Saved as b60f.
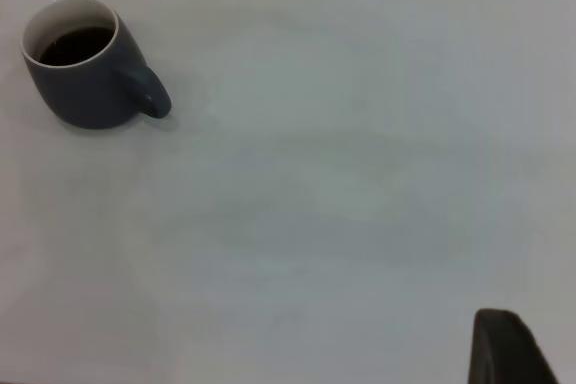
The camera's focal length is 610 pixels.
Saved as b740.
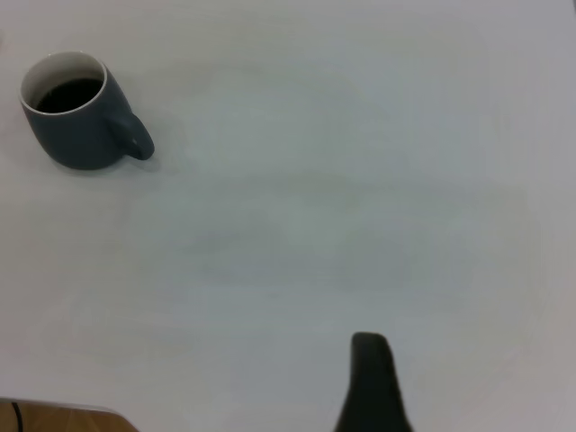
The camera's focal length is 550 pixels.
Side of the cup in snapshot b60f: left.
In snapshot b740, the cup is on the left.
